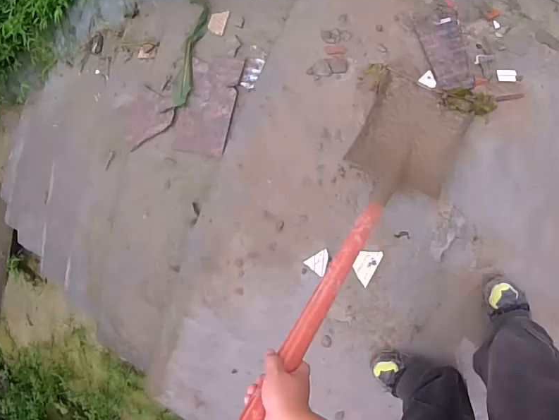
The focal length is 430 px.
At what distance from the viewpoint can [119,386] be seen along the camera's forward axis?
8.247ft

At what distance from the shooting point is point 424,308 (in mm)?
1033

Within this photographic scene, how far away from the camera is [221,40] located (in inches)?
50.58

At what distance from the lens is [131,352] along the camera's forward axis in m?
1.443

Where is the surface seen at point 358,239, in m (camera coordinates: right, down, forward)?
(0.132, 0.049, 0.720)

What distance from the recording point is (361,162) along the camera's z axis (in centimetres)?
103.4

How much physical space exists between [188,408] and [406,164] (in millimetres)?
963

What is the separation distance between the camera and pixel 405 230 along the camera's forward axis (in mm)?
1049

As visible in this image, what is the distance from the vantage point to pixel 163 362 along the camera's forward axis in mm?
1246

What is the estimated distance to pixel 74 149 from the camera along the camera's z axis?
177.2 centimetres

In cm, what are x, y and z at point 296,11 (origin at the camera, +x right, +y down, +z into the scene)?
(2.7, -54.1, 109.7)

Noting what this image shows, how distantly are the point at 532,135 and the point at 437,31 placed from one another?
36.3cm

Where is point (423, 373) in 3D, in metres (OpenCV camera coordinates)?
(0.333, 0.384, 0.925)

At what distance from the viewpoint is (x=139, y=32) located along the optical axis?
1.540 meters

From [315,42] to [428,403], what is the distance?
92.0 centimetres
